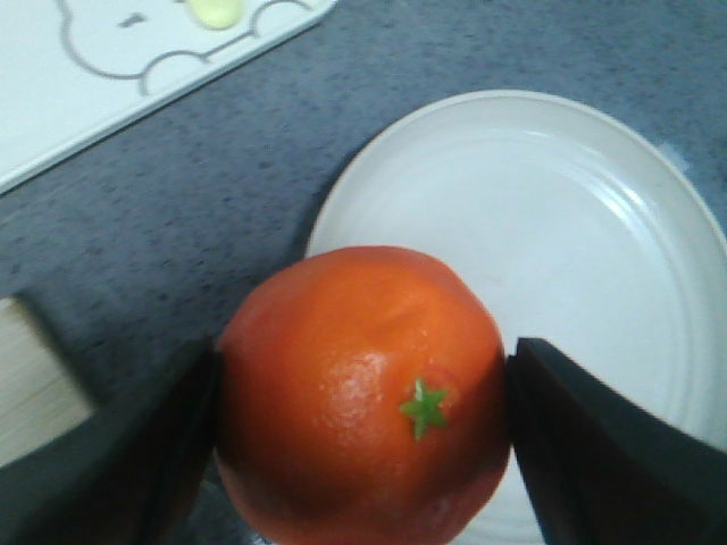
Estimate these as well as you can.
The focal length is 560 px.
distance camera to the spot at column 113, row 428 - 0.08 m.
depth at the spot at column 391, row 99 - 0.27 m.
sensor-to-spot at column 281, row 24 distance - 0.26 m.
